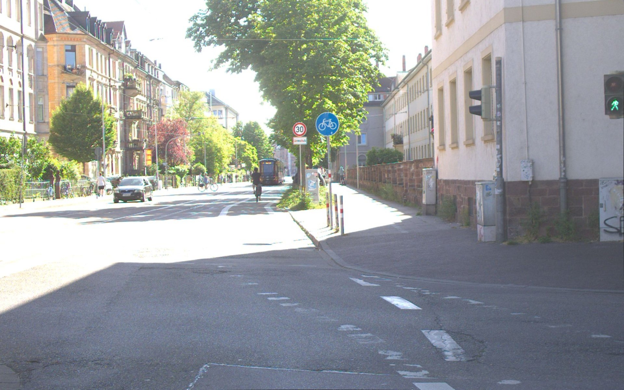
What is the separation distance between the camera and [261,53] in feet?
179

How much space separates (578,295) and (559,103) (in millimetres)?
5981

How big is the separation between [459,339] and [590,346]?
1219 mm

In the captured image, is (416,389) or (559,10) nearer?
(416,389)

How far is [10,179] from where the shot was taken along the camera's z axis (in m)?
58.7

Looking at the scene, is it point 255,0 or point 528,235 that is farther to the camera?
point 255,0

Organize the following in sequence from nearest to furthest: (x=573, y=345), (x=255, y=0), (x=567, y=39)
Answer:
(x=573, y=345) < (x=567, y=39) < (x=255, y=0)

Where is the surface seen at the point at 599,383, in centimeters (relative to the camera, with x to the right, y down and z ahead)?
(215, 142, 828)

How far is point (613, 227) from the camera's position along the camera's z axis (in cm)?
1875

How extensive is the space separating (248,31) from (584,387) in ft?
170

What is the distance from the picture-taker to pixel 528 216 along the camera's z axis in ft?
64.1

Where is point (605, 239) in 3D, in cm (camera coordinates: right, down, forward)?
(507, 82, 1906)

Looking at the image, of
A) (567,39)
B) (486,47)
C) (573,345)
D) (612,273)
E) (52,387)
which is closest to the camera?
(52,387)

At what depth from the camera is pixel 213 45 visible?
57.1 m

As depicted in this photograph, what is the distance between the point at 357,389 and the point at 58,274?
9696mm

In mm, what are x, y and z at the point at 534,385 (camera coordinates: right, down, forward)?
(1655, 1427, 8205)

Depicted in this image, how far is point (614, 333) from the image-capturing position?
1030 centimetres

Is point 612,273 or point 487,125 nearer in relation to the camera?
point 612,273

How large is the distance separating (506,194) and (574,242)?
4.95 feet

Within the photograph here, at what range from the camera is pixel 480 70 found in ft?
79.5

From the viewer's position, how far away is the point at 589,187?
756 inches

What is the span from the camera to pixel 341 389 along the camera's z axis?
7974 millimetres

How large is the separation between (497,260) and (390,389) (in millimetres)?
10212
